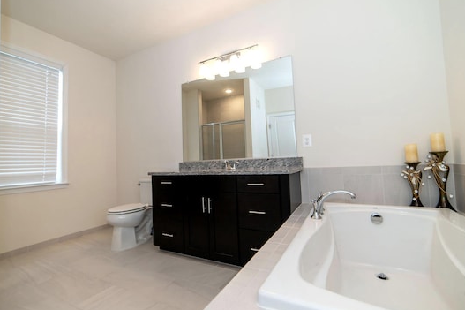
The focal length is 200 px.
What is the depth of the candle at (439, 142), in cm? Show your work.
Edge pixels: (438, 132), (438, 151)
Actual size ≈ 13.7 cm
Size in pixels = 151 - 132 = 19 px
Depth = focal length × actual size / size in pixels = 200 × 13.7 / 19 = 144.2 cm
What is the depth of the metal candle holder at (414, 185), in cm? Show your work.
Edge pixels: (411, 162), (413, 206)
Actual size ≈ 32.9 cm
Size in pixels = √((413 - 411)² + (206 - 162)²) = 44 px
Depth = focal length × actual size / size in pixels = 200 × 32.9 / 44 = 149.5 cm
